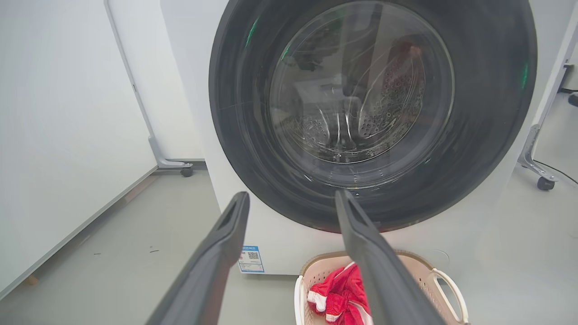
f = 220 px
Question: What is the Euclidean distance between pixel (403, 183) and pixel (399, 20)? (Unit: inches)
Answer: 10.3 inches

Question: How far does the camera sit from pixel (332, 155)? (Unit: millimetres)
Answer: I'd say 447 millimetres.

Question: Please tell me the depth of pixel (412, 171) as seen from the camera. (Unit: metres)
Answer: Estimated at 0.391 metres.

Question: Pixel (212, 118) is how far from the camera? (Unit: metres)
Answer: 0.377 metres.

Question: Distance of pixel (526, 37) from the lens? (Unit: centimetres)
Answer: Depth: 25.7 centimetres.

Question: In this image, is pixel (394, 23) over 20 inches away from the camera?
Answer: No

